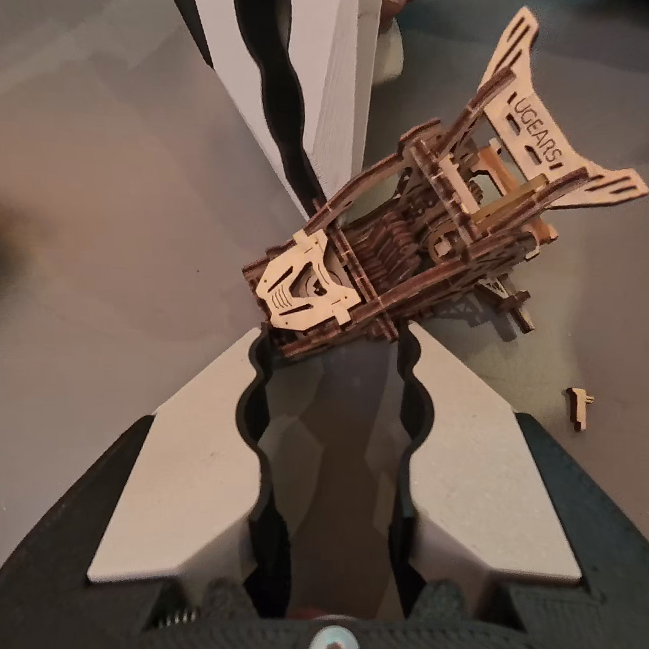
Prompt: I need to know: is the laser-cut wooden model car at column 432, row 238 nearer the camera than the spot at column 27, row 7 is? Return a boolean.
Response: true

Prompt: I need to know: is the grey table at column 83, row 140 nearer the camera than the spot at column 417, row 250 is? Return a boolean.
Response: false

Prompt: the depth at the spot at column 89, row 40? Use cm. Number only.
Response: 19.6

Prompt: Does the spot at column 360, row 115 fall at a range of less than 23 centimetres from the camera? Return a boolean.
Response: true

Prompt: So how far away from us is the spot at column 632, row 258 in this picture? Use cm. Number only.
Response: 18.1

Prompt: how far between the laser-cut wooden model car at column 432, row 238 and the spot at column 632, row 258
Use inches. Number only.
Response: 4.7

